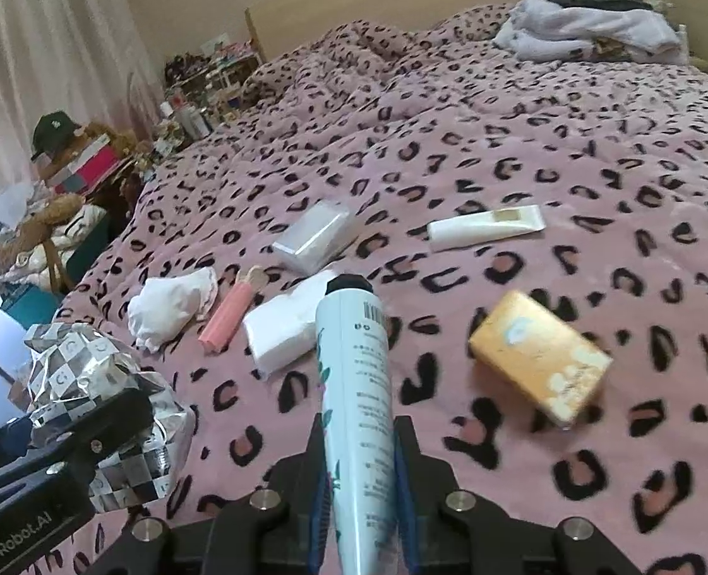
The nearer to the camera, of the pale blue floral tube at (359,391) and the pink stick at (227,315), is the pale blue floral tube.
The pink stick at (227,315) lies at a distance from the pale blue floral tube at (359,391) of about 307 millimetres.
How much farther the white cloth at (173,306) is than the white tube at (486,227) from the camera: 62 millimetres.
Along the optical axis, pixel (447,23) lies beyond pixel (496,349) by 797 millimetres.
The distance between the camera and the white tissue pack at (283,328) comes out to 316 millimetres.
